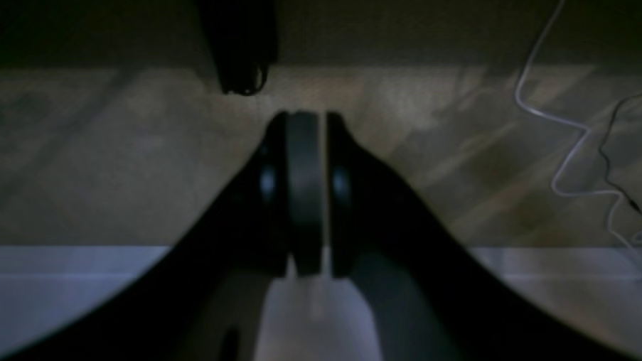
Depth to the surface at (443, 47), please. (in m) 0.65m.
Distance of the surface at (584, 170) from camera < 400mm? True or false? False.
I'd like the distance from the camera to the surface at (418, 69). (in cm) 68cm.
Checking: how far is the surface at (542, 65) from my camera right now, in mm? 674mm.
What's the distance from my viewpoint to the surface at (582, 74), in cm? 69cm.
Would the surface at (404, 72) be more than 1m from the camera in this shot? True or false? False.
